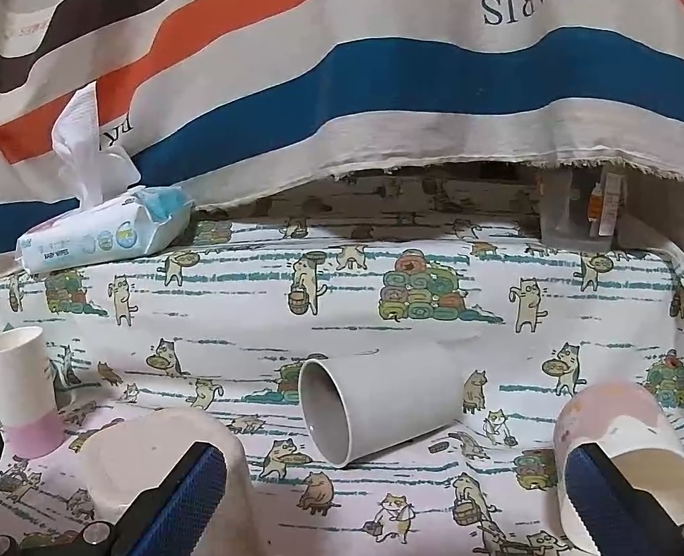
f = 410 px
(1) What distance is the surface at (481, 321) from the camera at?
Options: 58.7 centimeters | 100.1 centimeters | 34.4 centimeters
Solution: 34.4 centimeters
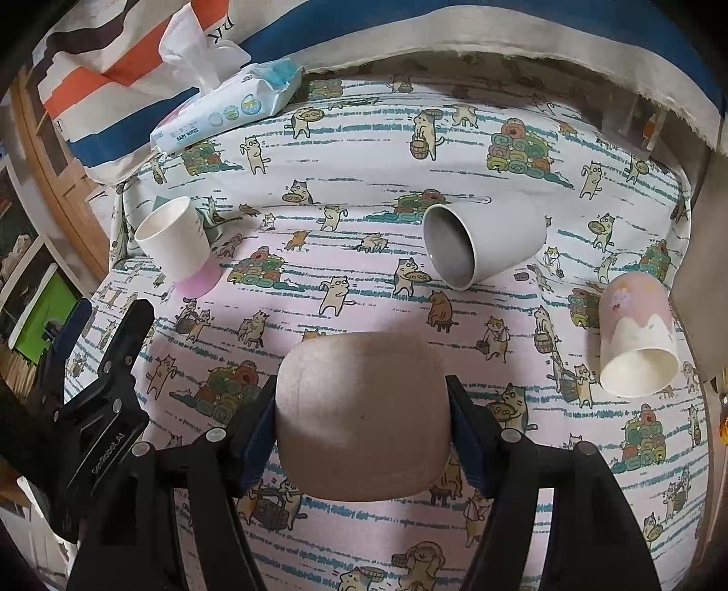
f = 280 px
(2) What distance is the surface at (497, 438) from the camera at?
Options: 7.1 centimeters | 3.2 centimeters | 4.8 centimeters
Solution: 7.1 centimeters
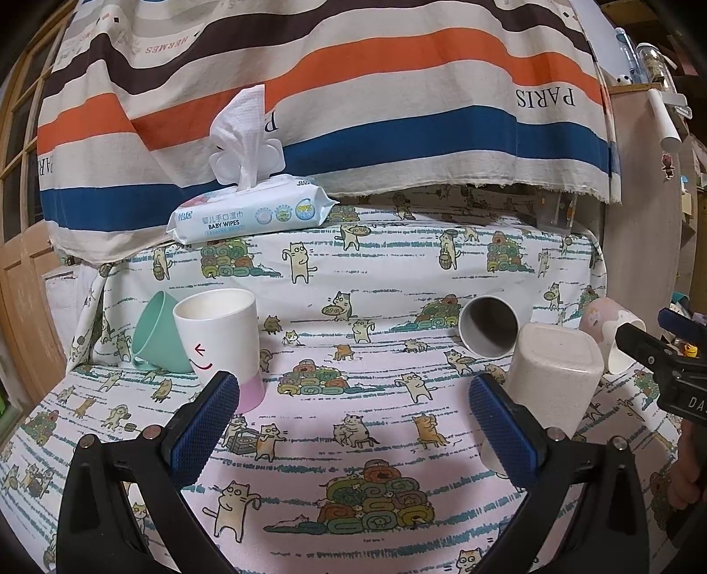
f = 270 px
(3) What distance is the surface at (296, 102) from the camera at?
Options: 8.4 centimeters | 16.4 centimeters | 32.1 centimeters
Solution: 32.1 centimeters
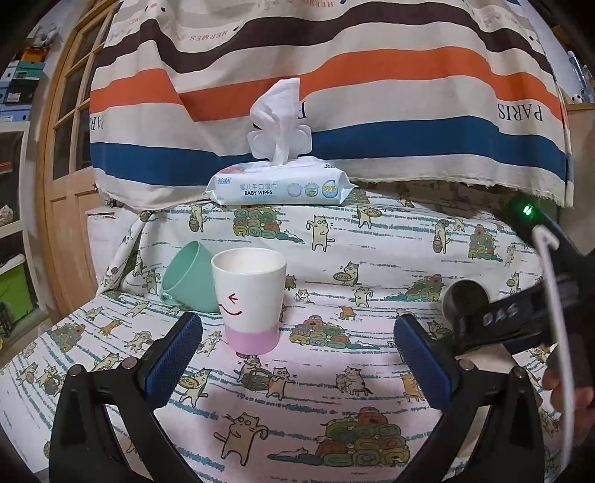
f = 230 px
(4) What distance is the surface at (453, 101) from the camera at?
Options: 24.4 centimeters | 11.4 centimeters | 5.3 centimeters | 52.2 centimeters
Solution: 24.4 centimeters
